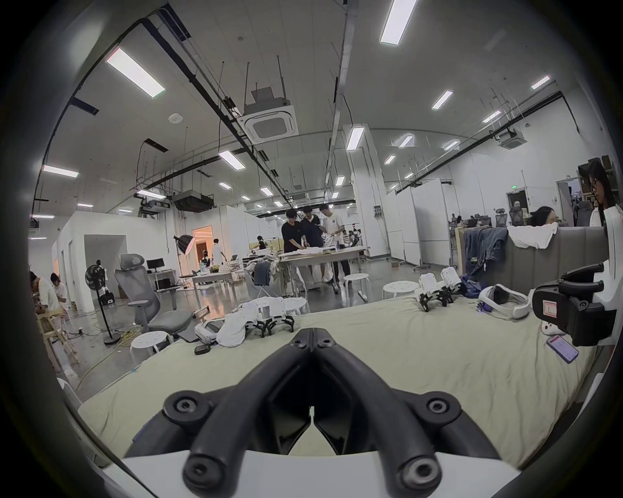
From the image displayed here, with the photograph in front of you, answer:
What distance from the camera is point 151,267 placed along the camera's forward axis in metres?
5.211

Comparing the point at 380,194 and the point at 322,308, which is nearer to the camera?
the point at 322,308

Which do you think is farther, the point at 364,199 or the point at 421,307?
the point at 364,199

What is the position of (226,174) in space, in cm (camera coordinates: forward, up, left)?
(667.7, 307.3, 351.7)

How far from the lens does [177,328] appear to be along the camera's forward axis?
1216 millimetres

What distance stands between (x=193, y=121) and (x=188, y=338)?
234.31 inches

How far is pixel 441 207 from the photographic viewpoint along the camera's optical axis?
2906mm

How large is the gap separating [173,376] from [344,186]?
8.101 m

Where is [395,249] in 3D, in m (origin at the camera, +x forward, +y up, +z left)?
(5.106, -0.006, -2.464)

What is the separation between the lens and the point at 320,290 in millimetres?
3607

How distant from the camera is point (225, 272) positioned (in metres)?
2.475

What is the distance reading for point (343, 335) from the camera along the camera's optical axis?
793 millimetres

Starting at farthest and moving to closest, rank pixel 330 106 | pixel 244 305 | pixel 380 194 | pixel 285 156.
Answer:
1. pixel 285 156
2. pixel 380 194
3. pixel 330 106
4. pixel 244 305

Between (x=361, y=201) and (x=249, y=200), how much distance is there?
493.8cm

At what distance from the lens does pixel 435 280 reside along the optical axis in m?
0.880

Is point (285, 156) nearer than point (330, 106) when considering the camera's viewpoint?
No

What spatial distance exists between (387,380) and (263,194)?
328.67 inches

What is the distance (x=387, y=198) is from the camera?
5095 mm

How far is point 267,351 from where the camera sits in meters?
0.732

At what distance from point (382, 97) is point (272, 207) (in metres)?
6.208

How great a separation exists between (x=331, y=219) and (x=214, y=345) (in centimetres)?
313.6

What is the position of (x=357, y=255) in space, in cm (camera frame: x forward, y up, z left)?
(247.9, -8.3, -62.5)

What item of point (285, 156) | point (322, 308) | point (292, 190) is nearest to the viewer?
point (322, 308)
